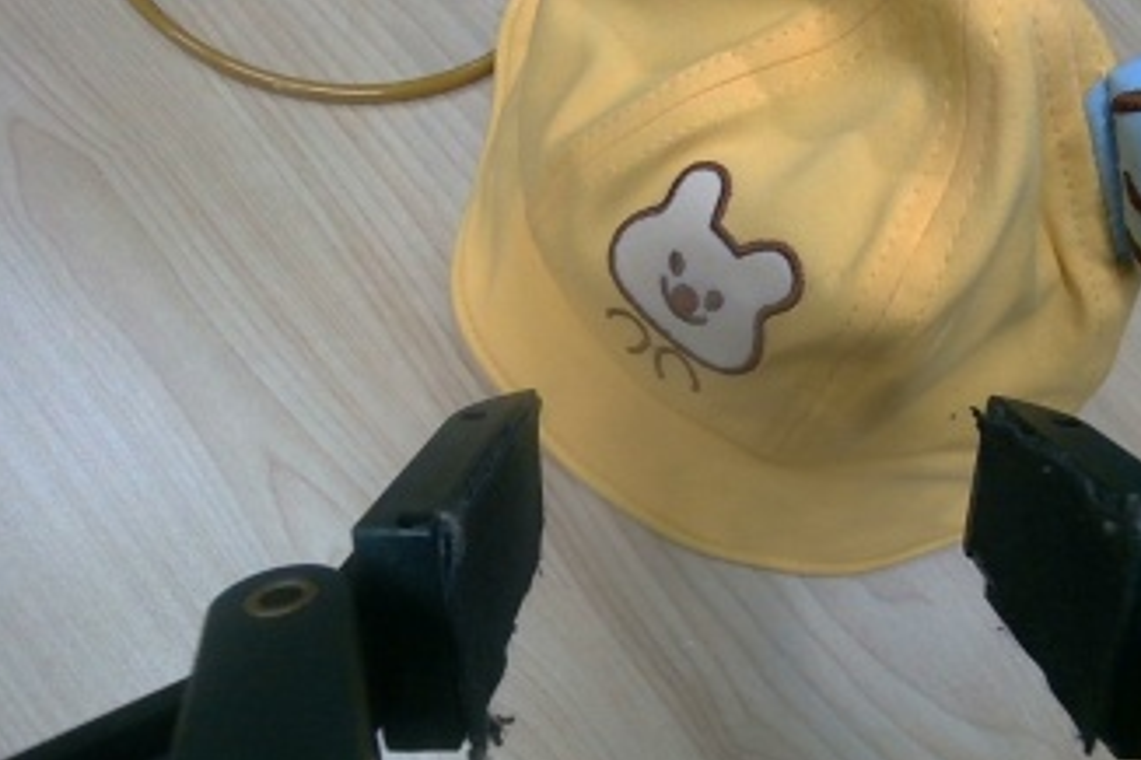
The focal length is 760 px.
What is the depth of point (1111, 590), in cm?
7.1
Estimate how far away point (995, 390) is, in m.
0.18
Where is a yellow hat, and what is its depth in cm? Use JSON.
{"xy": [799, 260], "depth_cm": 15.1}
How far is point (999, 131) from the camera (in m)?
0.13
